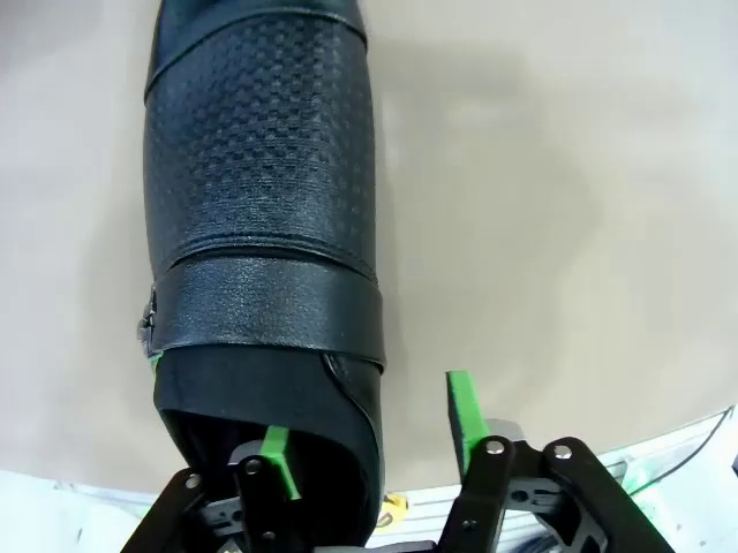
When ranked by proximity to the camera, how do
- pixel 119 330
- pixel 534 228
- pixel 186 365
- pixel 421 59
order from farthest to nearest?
pixel 119 330, pixel 534 228, pixel 421 59, pixel 186 365

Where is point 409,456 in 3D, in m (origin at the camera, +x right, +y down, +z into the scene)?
(0.023, 0.102, 0.231)

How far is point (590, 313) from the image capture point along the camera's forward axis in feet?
0.639

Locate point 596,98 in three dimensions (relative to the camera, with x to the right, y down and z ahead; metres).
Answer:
(0.099, -0.081, 0.153)

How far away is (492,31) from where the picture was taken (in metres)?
0.144

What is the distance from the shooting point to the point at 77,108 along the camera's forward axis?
0.152m

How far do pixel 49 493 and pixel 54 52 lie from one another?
65.6 cm

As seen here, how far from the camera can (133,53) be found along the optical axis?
144mm

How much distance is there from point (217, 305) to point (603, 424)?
23.8cm

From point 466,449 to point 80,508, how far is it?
637 millimetres

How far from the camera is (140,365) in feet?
0.681

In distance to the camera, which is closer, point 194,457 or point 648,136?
point 194,457

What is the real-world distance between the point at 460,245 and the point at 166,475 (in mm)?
241

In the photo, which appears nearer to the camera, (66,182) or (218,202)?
(218,202)

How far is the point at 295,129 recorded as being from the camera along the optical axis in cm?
11.6

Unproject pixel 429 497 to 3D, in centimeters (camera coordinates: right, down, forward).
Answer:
(6.9, 25.0, 44.4)

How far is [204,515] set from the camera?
0.091 meters

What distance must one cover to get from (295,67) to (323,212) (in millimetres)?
50

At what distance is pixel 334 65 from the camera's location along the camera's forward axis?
12.2 cm

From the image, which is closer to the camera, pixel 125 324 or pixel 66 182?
pixel 66 182

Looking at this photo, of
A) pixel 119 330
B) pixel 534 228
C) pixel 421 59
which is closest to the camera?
pixel 421 59

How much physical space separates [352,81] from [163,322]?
0.095 metres

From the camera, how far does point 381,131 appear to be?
0.162 m
